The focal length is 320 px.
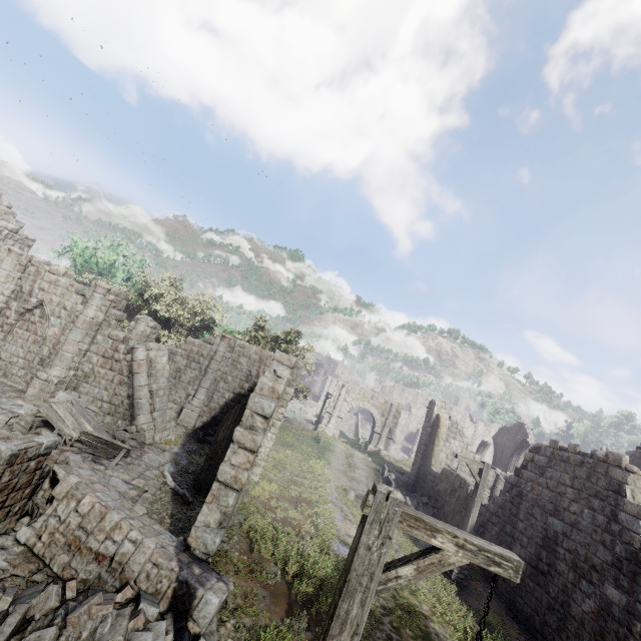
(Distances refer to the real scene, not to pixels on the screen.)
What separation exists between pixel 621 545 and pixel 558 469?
327 centimetres

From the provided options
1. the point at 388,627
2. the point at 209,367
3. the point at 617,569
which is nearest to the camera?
the point at 388,627

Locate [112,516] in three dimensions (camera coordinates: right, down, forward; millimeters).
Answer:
(-4397, 4143, 6781)

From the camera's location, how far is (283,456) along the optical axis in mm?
20250

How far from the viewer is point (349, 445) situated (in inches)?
1272

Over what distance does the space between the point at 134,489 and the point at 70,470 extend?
380cm

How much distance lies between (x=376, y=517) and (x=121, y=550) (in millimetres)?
6392

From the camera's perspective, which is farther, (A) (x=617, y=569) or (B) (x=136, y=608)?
(A) (x=617, y=569)

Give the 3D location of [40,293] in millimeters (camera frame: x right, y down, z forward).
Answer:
(-14002, -1328, 16031)

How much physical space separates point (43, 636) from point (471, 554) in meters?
6.21

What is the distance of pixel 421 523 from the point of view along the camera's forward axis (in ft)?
10.2

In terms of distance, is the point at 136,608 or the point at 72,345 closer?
the point at 136,608

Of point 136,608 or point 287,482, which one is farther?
point 287,482

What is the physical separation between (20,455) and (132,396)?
915 cm

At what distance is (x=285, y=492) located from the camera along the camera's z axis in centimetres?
1478

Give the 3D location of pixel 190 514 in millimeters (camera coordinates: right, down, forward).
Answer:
(-4211, 6293, 10406)

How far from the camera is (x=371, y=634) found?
26.6 ft

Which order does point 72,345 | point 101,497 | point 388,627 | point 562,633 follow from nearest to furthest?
1. point 101,497
2. point 388,627
3. point 562,633
4. point 72,345

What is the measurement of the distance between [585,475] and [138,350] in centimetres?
1929

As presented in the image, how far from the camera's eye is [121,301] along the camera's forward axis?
661 inches

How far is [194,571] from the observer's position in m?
6.80

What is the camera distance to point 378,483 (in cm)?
335

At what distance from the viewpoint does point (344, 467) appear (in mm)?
23062
